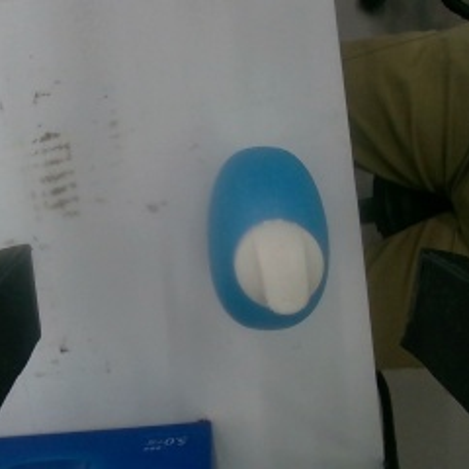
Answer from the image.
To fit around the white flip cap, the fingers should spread 3.2 cm.
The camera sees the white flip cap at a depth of 15.0 cm.
